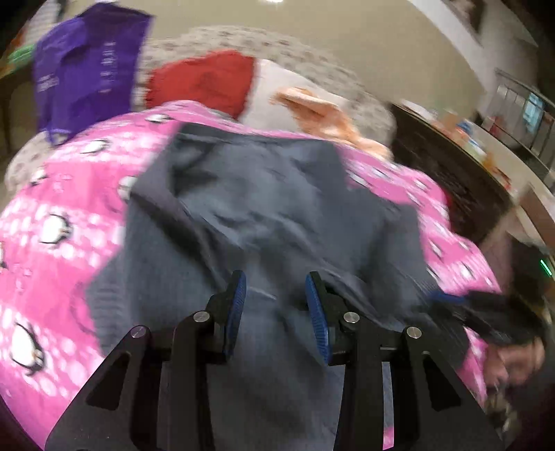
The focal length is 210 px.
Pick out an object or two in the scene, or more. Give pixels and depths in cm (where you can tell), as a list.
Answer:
- pink penguin-print blanket [52,226]
- dark wooden cabinet [461,180]
- red cushion [205,80]: 59.0 cm
- dark grey pinstriped jacket [264,208]
- purple bag [87,69]
- orange cloth [316,111]: 64.9 cm

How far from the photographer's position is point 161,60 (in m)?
0.581

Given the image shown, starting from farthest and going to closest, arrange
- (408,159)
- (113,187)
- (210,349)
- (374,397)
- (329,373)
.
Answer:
(408,159), (113,187), (329,373), (210,349), (374,397)

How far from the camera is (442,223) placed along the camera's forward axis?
1.577ft

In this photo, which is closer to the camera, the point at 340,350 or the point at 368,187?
the point at 340,350

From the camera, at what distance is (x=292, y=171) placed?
23.5 cm

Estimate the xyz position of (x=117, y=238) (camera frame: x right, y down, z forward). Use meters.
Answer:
(-0.166, 0.012, 0.180)

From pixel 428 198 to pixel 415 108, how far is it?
3.271 ft

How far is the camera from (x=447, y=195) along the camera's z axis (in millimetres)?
667

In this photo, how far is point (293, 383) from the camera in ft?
0.353

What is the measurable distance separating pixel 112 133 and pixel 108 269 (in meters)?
0.243

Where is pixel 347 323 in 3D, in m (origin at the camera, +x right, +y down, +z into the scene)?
(0.026, 0.035, 0.070)

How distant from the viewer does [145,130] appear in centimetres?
25.0

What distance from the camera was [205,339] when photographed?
64 millimetres

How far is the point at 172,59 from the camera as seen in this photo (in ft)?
1.943

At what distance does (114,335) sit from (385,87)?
5.382 feet

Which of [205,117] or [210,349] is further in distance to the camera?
[205,117]

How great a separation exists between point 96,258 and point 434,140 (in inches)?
52.55
